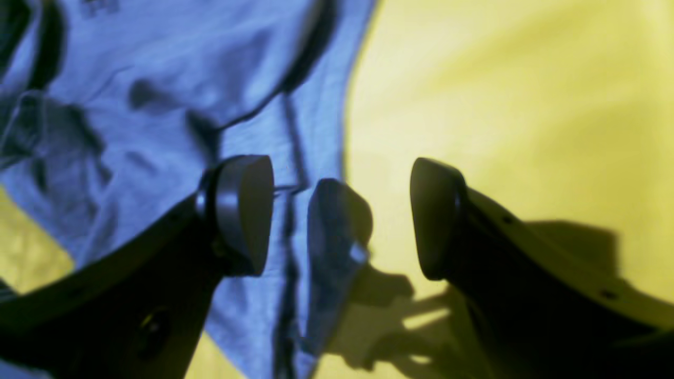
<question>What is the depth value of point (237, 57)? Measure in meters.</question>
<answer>0.165 m.</answer>
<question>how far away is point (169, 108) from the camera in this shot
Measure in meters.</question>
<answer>0.180 m.</answer>
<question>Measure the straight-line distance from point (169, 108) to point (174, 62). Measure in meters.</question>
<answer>0.027 m.</answer>
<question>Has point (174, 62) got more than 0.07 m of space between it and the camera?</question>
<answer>Yes.</answer>
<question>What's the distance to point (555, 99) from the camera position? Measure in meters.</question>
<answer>0.125 m.</answer>
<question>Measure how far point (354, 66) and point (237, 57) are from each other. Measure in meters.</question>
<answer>0.068 m.</answer>
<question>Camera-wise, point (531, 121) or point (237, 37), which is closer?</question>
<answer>Point (531, 121).</answer>
